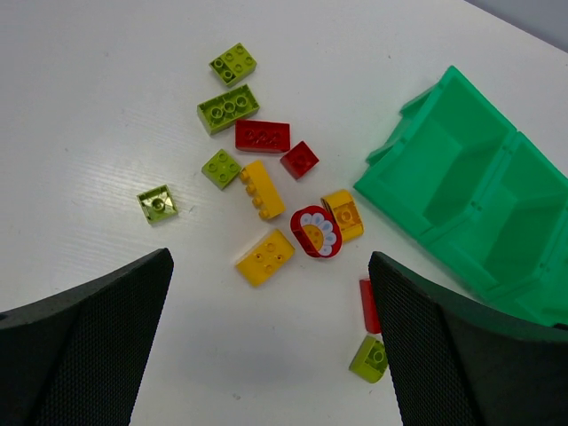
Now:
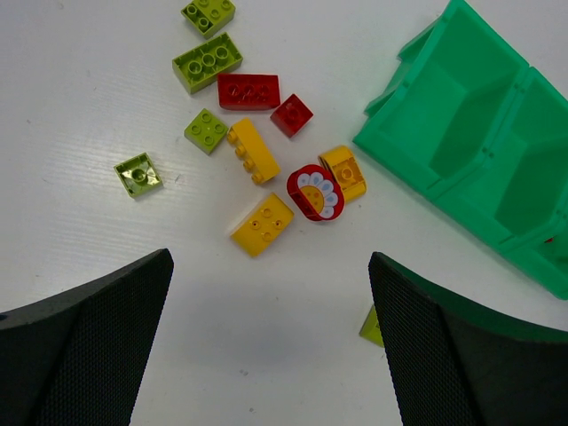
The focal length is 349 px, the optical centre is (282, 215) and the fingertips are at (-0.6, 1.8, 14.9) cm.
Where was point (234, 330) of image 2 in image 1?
[231, 354]
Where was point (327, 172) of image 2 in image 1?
[328, 213]
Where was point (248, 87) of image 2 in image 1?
[262, 132]
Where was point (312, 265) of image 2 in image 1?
[309, 299]
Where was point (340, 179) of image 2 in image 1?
[339, 221]
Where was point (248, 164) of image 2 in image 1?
[257, 201]
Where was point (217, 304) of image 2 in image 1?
[217, 328]
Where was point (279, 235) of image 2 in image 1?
[279, 268]
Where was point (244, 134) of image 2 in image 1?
[255, 174]
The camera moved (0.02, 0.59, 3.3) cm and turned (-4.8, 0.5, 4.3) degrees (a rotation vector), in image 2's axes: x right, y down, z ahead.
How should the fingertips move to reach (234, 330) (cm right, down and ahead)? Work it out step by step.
Same point in image 1: (231, 354)
Lens distortion: small
With the camera's turn undone = (231, 354) rotated by (4.8, -0.5, -4.3) degrees = (239, 325)
Disparity in x = 239 - 234 = 5 px, too small to triangulate
Depth by eye ≈ 36.0 cm
Right of the camera = (x - centre x) × depth / focal length = (234 - 282) × 36.0 / 349 = -5.0 cm
Down from the camera = (y - centre y) × depth / focal length = (330 - 215) × 36.0 / 349 = 11.9 cm
Offset = (right, down, depth) - fingertips = (-5.0, 11.9, 36.0) - (-0.6, 1.8, 14.9) = (-4.4, 10.1, 21.1) cm
Between the fingers? no
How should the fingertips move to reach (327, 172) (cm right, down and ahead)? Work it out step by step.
Same point in image 1: (328, 213)
Lens distortion: small
With the camera's turn undone = (328, 213) rotated by (4.8, -0.5, -4.3) degrees = (324, 180)
Disparity in y = 180 - 172 = 8 px, too small to triangulate
Depth by eye ≈ 36.1 cm
Right of the camera = (x - centre x) × depth / focal length = (327 - 282) × 36.1 / 349 = 4.7 cm
Down from the camera = (y - centre y) × depth / focal length = (172 - 215) × 36.1 / 349 = -4.4 cm
Offset = (right, down, depth) - fingertips = (4.7, -4.4, 36.1) - (-0.6, 1.8, 14.9) = (5.3, -6.2, 21.2) cm
Between the fingers? no
